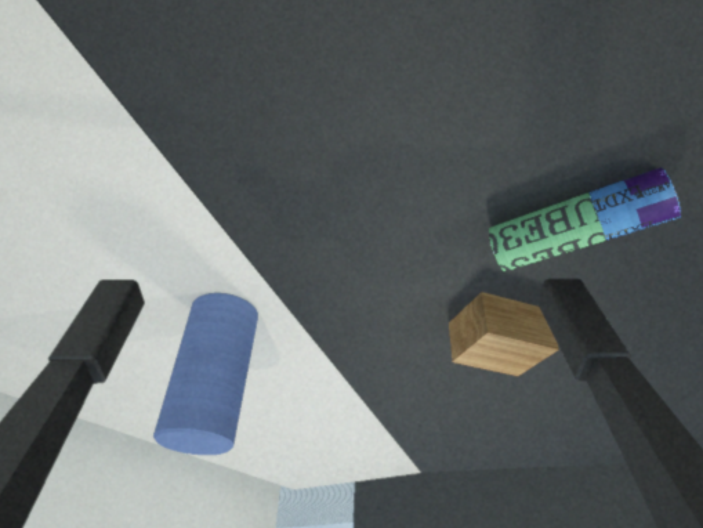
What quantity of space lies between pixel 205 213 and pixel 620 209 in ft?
0.58

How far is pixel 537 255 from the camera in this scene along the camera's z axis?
202 millimetres

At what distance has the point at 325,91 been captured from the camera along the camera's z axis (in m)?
0.17

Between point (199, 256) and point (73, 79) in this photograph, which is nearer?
point (73, 79)

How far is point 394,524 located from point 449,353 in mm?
510

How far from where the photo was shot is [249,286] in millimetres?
268

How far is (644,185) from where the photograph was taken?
0.18 metres

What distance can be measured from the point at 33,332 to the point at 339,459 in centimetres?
33.9

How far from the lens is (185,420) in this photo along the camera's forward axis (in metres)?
0.23

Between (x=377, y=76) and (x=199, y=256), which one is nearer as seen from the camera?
(x=377, y=76)

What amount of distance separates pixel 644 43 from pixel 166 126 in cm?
16.9

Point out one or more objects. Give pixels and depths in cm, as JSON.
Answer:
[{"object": "battery", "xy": [586, 220], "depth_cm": 19.0}, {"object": "cylinder", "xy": [209, 376], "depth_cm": 24.2}, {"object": "block", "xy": [500, 335], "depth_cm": 24.8}]

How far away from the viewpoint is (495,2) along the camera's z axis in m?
0.14

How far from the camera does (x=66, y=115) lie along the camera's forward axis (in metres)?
0.18

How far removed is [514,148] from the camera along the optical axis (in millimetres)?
185

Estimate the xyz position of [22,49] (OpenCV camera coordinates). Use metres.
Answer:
(-0.112, -0.073, 0.161)

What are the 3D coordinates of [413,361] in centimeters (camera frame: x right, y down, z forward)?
(4.4, 6.9, 33.2)

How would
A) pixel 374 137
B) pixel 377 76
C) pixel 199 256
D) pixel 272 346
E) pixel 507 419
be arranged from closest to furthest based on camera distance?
pixel 377 76 → pixel 374 137 → pixel 199 256 → pixel 272 346 → pixel 507 419
